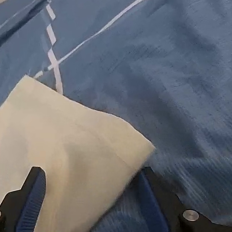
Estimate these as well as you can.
**Question:** What is the distance between the camera and the surface at [161, 205]?
**Answer:** 83 mm

**Question:** I'd like to know the distance between the surface at [161, 205] and the surface at [216, 195].
**Answer:** 33 mm

**Question:** When you look at this photo, can you tell me which of the two, the surface at [176, 167] or the surface at [210, 62], is positioned farther away from the camera that took it?
**Answer:** the surface at [210, 62]

